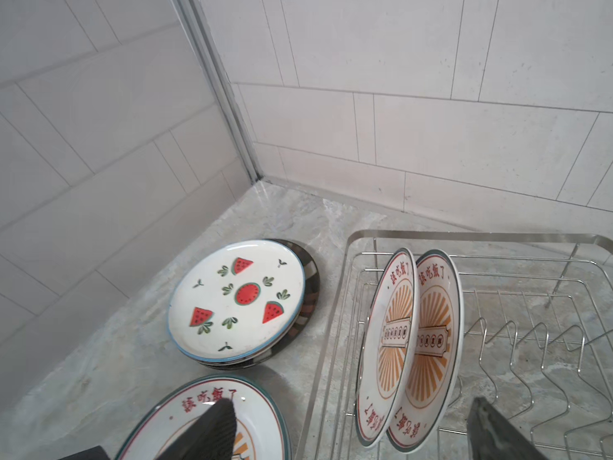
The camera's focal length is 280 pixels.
1. Can you tell me the distance from the gripper's fingers to the dish rack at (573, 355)?
[a] 7.2 inches [b] 15.3 inches
b
